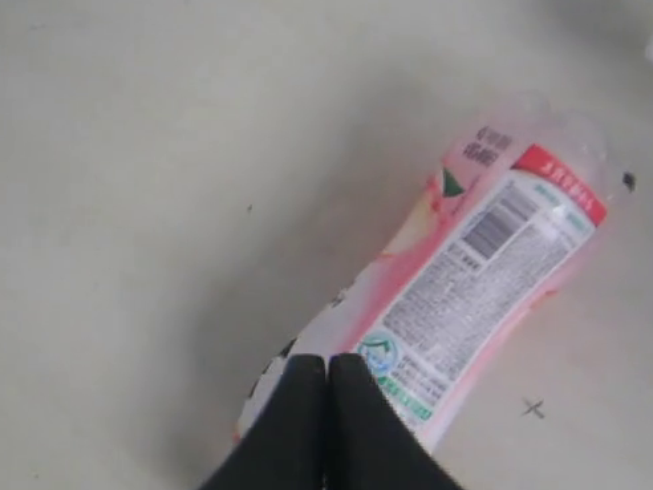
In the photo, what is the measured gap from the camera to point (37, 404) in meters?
0.315

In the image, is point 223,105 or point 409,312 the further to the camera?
point 223,105

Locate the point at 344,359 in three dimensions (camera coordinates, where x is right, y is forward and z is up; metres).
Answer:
(0.003, 0.115, -0.020)

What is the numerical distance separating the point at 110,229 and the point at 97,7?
0.121 m

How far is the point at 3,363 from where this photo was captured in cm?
32.3

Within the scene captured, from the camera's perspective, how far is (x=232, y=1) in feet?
1.077

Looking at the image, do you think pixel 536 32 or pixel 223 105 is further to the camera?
pixel 223 105

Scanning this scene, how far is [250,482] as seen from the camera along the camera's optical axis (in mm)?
77

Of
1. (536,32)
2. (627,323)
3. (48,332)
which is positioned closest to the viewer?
(627,323)

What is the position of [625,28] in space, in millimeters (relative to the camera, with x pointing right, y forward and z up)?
(130, 283, 94)

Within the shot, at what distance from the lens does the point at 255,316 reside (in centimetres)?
29.9

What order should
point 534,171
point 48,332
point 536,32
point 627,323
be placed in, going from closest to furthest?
point 534,171, point 627,323, point 536,32, point 48,332

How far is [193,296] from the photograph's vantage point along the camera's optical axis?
12.10 inches

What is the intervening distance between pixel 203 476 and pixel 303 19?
0.218 meters

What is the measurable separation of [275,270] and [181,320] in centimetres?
5.1

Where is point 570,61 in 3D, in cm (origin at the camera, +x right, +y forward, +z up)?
(10.7, 28.7, 8.0)

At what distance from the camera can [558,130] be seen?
0.732 feet

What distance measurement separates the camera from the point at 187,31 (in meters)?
0.331

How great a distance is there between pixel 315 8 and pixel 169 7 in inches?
3.08

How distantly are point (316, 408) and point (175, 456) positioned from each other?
0.730 ft

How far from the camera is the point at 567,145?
0.724ft

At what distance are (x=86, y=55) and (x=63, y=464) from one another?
0.666 feet

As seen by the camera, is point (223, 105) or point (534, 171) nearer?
point (534, 171)
